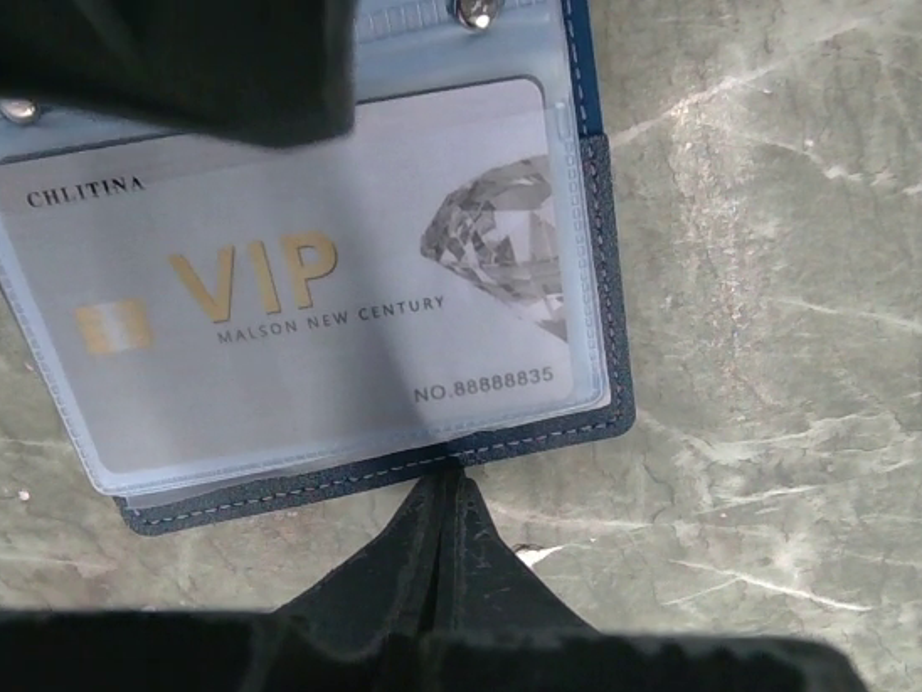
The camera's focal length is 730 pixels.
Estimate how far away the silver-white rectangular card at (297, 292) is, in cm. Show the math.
Real size ≈ 9.5 cm
Edges: (30, 335), (590, 245)
Apparent size = √((590 - 30)² + (335 - 245)²) = 567 px
Depth = focal length · real size / apparent size = 730 · 9.5 / 567 = 12.2 cm
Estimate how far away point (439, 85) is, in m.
0.108
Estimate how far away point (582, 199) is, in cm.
11.9
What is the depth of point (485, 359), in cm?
12.8
